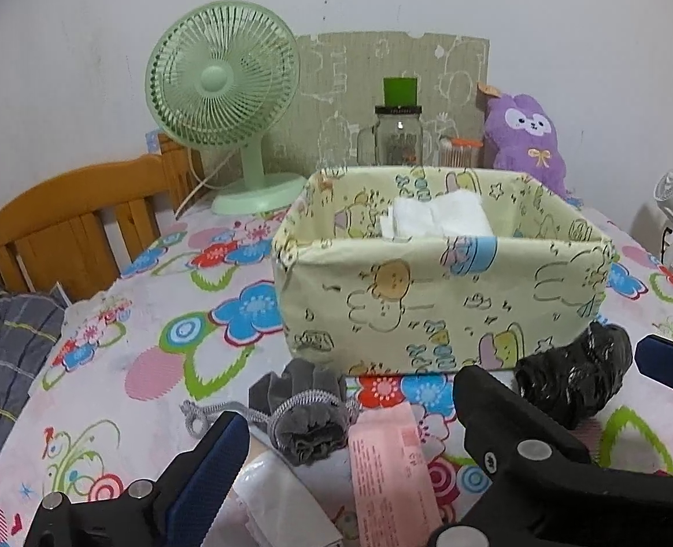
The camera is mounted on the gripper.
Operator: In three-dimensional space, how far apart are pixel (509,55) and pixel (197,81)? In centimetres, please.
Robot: 54.2 centimetres
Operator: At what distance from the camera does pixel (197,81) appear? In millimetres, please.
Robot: 382 millimetres
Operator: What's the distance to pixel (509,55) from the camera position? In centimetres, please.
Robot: 52.8 centimetres
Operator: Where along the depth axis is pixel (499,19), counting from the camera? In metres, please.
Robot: 0.494 metres
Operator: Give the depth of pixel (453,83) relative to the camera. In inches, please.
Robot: 22.6 inches
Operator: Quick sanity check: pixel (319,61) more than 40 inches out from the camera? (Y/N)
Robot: N
